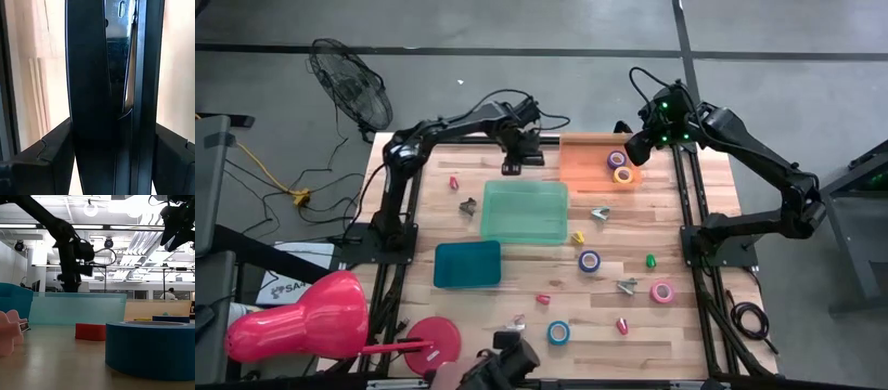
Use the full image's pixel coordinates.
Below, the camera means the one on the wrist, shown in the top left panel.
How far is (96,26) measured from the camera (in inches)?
2.95

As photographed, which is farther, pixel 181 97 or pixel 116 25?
pixel 181 97

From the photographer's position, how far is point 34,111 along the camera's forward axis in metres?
0.17

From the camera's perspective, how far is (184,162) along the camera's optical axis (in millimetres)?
61

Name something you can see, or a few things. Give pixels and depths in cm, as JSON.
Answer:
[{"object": "black stapler", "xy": [107, 80], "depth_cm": 8.0}]

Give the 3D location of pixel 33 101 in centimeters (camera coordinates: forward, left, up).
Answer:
(17.2, 6.2, -0.4)

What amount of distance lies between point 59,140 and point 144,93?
0.04 m

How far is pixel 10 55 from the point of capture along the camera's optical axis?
0.17m

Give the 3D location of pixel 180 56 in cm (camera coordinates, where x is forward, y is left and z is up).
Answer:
(15.4, -7.1, 3.5)

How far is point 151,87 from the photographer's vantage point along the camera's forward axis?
0.07m

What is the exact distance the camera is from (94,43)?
0.08 meters

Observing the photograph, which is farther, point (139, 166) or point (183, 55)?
point (183, 55)

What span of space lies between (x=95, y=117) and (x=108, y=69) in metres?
0.02

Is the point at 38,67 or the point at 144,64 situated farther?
the point at 38,67

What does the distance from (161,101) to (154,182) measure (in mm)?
91

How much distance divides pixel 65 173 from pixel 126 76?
0.05m

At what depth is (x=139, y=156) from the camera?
0.08m

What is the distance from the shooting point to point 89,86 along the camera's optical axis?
8.1 cm
